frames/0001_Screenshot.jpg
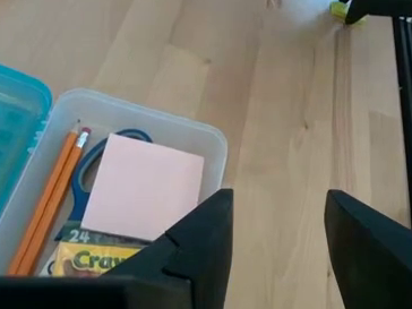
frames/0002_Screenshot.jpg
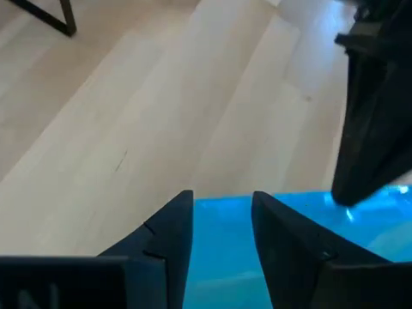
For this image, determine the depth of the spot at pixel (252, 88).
Around 13.4in.
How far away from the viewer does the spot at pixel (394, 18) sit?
Around 3.6in.
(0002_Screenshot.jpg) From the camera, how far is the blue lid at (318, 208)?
Around 5.4in.
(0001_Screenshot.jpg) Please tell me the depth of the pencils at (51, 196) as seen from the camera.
Around 10.9in.
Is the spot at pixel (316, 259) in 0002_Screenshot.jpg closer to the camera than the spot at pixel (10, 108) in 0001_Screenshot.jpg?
Yep.
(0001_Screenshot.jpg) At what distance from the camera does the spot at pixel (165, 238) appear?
Around 3.0in.
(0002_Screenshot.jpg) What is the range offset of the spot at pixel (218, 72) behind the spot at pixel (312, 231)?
Around 10.2in.
